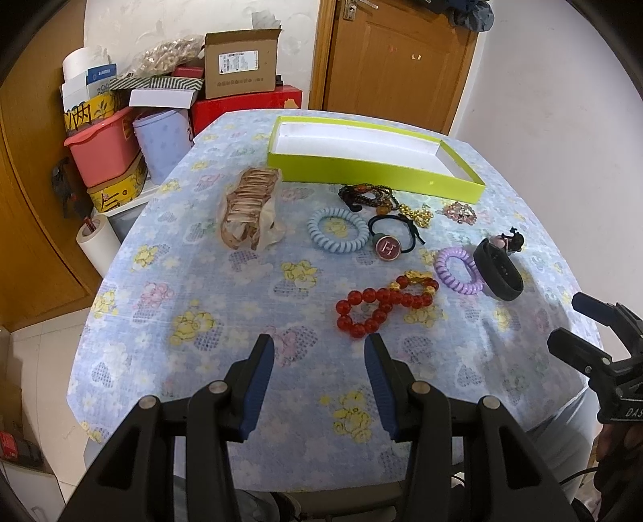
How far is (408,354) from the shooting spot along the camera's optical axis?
14.7 centimetres

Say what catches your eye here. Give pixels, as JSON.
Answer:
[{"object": "red bead bracelet", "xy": [382, 303]}]

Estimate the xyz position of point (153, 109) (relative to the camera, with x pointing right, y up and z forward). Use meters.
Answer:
(-0.502, 0.506, 0.499)

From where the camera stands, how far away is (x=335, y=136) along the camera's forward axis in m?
0.342

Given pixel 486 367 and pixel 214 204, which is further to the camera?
pixel 214 204

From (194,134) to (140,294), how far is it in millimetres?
791

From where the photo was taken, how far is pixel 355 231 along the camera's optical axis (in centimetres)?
21.5

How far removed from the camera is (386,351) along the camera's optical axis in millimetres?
96

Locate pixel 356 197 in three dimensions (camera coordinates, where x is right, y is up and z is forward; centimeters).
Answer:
(3.8, 7.8, 23.6)

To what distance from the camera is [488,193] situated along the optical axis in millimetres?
315

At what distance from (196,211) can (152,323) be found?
11.9 cm

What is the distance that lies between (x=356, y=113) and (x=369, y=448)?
121.9 centimetres

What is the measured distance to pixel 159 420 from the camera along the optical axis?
0.057 m

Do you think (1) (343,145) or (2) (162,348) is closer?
(2) (162,348)

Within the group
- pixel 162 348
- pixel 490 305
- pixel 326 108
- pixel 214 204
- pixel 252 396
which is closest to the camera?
pixel 252 396

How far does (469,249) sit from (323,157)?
0.176 m

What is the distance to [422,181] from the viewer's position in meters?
0.255

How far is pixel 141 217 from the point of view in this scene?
0.663ft
